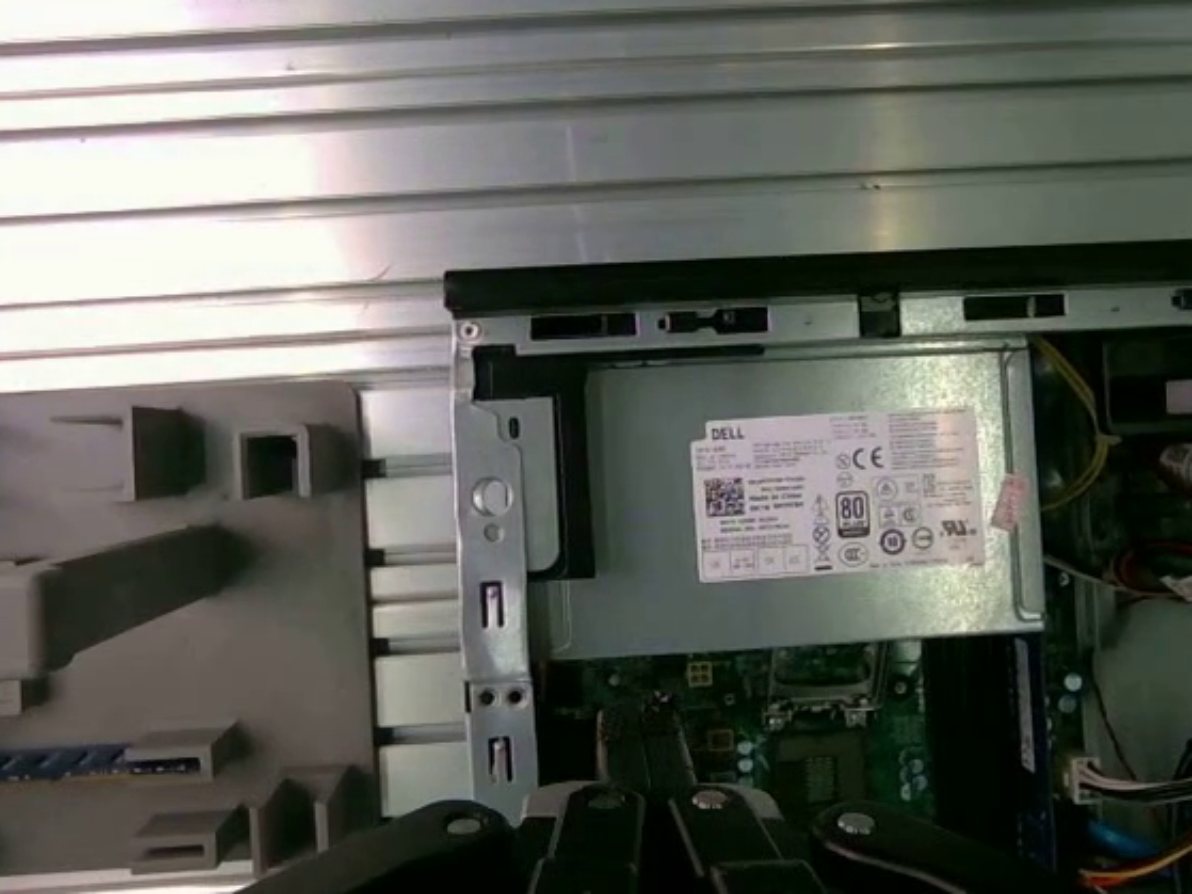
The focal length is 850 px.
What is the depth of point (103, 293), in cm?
38.2
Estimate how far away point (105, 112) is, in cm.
38.5
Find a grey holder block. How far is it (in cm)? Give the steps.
Location: (180, 841)
Endpoints: (184, 811), (190, 868)
Size in pixels = √((190 - 184)² + (868 - 811)²) = 57 px
Physical size ≈ 2.3 cm
Distance = focal length × physical size / size in pixels = 850 × 2.3 / 57 = 34.3 cm
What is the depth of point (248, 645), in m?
0.372
